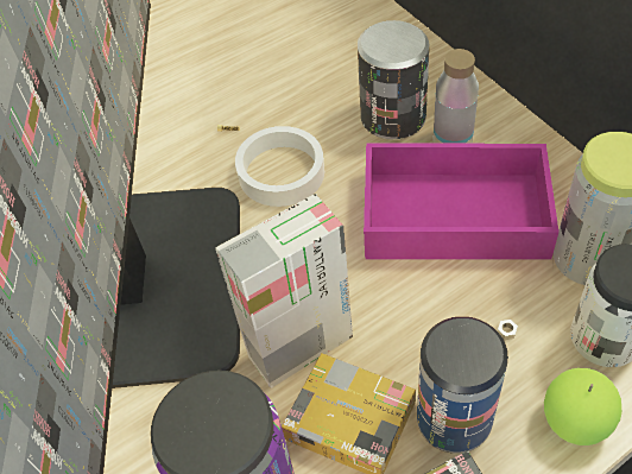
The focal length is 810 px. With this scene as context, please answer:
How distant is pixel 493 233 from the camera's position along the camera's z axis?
2.479ft

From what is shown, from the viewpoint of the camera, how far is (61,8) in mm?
594

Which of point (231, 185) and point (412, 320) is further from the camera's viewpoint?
point (231, 185)

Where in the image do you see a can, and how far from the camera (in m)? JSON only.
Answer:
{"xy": [460, 383], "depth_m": 0.581}

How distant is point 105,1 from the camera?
0.713 meters

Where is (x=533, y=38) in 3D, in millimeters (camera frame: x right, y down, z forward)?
(276, -252, 1011)

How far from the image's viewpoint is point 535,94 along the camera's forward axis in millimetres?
1066

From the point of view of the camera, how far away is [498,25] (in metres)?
1.060

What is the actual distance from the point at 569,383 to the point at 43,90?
44.9 centimetres

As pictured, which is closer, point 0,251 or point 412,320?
point 0,251

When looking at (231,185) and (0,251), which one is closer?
(0,251)

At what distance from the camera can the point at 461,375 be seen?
1.916 ft

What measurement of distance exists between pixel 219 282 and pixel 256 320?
162 mm

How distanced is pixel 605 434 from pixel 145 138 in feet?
1.895

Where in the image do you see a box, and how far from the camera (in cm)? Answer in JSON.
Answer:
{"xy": [349, 415], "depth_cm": 67.5}

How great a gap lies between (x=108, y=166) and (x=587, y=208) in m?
0.401

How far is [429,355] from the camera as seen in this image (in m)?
0.596

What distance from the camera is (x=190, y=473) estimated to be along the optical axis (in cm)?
53.7

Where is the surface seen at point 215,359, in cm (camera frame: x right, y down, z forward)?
(-9.0, 11.0, 73.7)

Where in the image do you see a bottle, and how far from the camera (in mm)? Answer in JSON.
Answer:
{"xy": [456, 99], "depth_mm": 811}
